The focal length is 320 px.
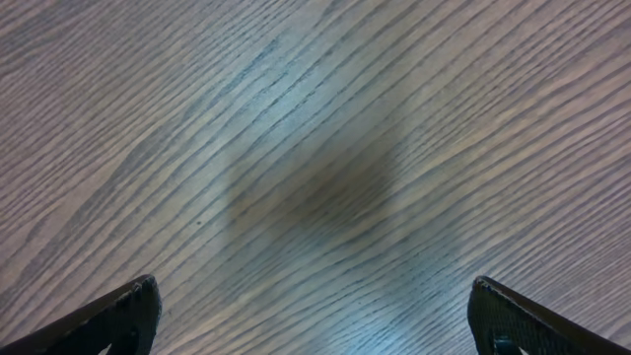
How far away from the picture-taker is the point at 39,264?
21.1 cm

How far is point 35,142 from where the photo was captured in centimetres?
20.2

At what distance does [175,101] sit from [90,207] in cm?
9.0

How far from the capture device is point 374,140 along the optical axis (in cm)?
20.1

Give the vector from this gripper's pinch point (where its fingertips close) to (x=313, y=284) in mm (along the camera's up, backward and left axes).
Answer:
(-37, -117, 0)

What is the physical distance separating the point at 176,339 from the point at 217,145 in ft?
0.447

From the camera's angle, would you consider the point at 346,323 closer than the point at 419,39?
No

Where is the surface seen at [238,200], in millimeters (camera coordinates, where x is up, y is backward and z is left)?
(-16, -206, 48)

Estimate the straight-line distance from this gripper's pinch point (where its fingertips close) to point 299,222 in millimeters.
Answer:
113

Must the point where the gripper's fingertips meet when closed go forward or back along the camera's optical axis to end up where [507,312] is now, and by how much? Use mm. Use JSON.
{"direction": "back", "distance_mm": 18}

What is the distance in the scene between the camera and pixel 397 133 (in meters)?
0.201

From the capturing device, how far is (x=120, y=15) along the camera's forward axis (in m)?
0.193

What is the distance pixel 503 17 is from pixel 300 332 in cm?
23.9

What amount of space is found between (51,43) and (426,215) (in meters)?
0.258

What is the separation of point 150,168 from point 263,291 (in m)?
0.109

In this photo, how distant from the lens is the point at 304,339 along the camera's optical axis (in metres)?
0.217

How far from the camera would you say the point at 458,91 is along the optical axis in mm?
198

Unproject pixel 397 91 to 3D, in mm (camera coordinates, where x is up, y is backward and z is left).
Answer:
(53, -198, -53)

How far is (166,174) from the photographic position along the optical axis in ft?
0.669

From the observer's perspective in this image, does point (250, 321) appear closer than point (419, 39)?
No

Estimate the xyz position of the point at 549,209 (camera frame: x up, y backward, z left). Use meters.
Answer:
(-0.022, -0.206, -0.154)

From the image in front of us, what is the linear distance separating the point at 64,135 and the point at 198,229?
0.103 meters

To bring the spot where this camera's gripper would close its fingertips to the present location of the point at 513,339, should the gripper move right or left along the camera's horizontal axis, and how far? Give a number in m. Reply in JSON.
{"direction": "right", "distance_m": 0.048}

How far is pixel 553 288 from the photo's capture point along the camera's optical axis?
0.213 m
